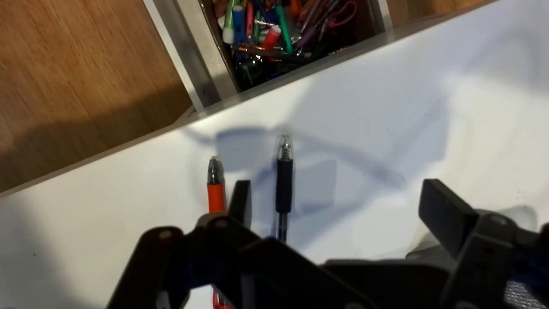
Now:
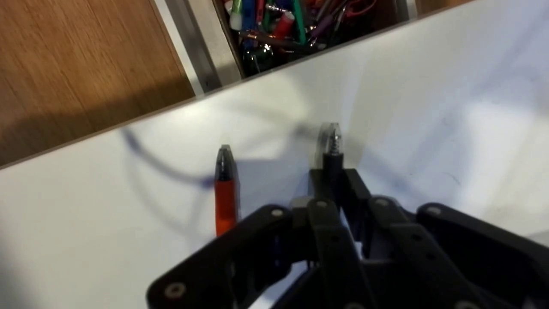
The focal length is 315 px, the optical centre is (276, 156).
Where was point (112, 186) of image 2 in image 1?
[128, 191]
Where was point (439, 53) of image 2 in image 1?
[379, 79]
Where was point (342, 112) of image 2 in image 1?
[305, 127]
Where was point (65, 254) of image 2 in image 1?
[93, 245]
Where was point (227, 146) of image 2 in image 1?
[216, 157]
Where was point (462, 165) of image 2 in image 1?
[405, 164]
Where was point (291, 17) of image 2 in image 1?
[278, 30]
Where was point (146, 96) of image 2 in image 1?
[149, 102]
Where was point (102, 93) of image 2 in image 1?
[107, 101]
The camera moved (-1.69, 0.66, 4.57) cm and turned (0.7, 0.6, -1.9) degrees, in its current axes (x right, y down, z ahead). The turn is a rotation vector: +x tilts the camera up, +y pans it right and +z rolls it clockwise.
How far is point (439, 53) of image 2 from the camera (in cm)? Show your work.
In image 1: (379, 79)
Lens distortion: small
Corrected for the turn = (379, 79) rotated by (-0.7, -0.6, 1.9) degrees = (377, 87)
Parallax in x = 377 - 439 = -62 px
Pixels from centre = 377 - 276 = 101 px
Depth = (focal length * move right - pixels from centre * move ahead) / parallax = (315 * (-1.69) - 101 * 4.57) / (-62) = (-532.35 - 461.57) / (-62) = -993.92 / (-62) = 16.0 cm
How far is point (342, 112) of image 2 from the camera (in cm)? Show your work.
In image 1: (305, 127)
Lens distortion: small
Corrected for the turn = (305, 127) rotated by (-0.7, -0.6, 1.9) degrees = (303, 132)
Parallax in x = 303 - 342 = -39 px
Pixels from centre = 303 - 276 = 27 px
Depth = (focal length * move right - pixels from centre * move ahead) / parallax = (315 * (-1.69) - 27 * 4.57) / (-39) = (-532.35 - 123.39) / (-39) = -655.74 / (-39) = 16.8 cm
